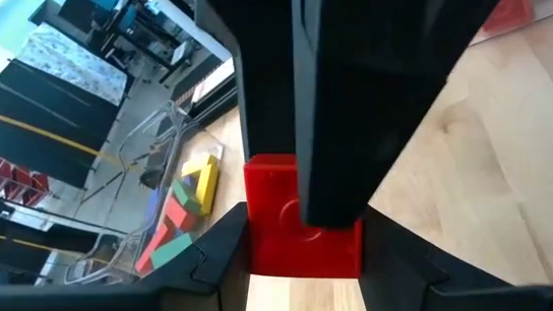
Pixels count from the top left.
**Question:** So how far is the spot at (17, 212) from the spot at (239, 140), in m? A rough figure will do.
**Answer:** roughly 3.4 m

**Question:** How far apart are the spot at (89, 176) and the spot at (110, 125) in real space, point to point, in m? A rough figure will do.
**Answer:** roughly 0.7 m

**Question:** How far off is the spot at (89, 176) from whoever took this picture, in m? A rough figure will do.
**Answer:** roughly 4.4 m

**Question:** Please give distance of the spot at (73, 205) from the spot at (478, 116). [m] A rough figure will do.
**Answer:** roughly 5.0 m

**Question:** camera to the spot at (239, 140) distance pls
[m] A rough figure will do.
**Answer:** roughly 0.5 m

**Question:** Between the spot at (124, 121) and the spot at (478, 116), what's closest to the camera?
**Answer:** the spot at (478, 116)

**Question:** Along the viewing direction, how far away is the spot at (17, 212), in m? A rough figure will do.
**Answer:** roughly 2.9 m

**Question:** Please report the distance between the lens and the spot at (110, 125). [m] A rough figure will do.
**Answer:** roughly 4.6 m

